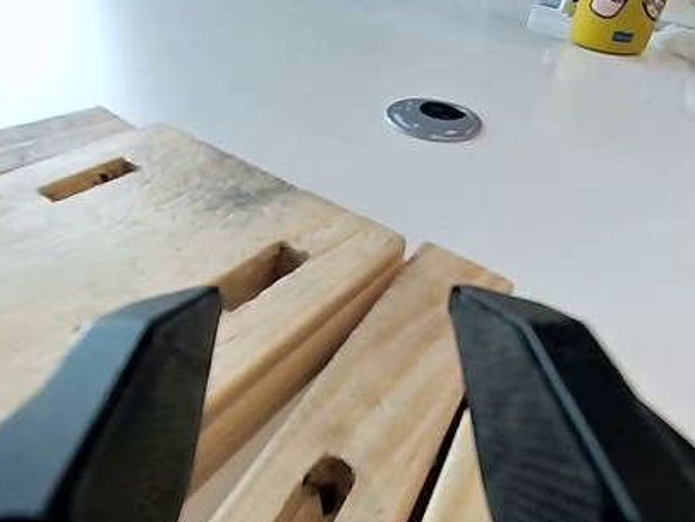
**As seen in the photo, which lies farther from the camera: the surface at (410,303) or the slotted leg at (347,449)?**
The surface at (410,303)

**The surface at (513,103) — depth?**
Roughly 36 centimetres

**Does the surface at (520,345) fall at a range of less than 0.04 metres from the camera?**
No

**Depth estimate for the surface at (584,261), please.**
Roughly 22 centimetres

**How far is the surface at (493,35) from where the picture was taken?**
Roughly 50 centimetres

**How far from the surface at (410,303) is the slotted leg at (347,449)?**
Roughly 6 centimetres

